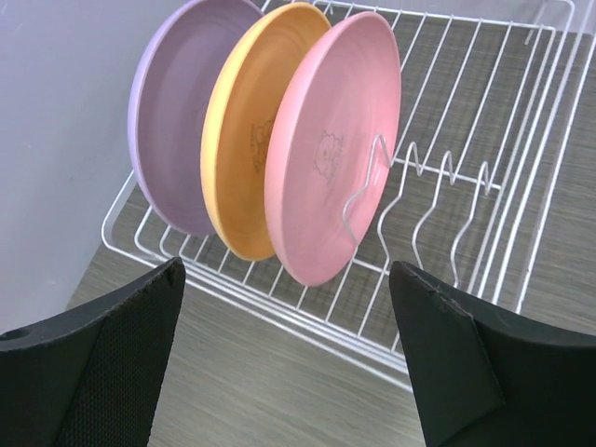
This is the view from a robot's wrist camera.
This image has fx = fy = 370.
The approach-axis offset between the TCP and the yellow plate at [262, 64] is 17 cm.
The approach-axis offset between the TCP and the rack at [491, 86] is 27 cm.
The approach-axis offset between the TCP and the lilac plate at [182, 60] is 18 cm.
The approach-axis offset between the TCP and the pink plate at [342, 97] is 17 cm.
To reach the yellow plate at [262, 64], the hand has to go left.
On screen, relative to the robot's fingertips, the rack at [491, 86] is higher.
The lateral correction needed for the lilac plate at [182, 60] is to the left.
